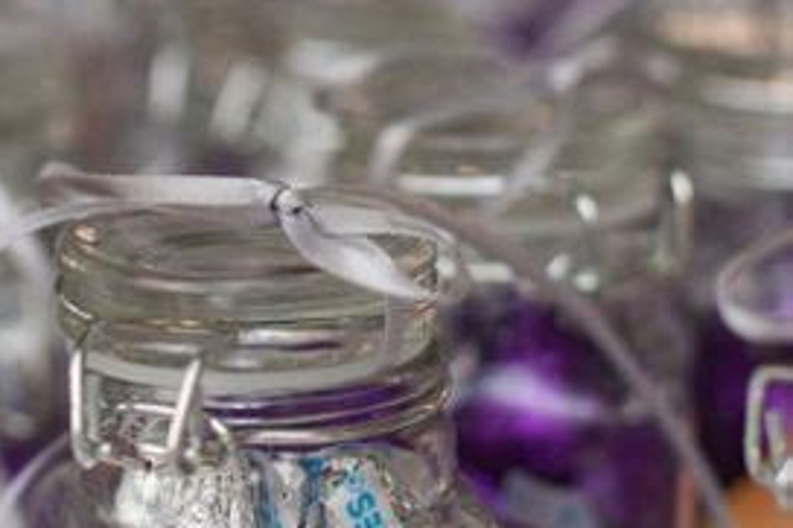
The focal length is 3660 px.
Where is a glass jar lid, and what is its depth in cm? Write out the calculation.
Pixel: (234, 301)
Edge pixels: (56, 284), (435, 319)
Apparent size = √((435 − 56)² + (319 − 284)²) = 381 px
True size ≈ 4.0 cm
Depth = focal length × true size ÷ apparent size = 3660 × 4.0 ÷ 381 = 38.4 cm
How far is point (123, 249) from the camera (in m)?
0.399
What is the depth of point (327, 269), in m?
0.384
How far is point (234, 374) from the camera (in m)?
0.383
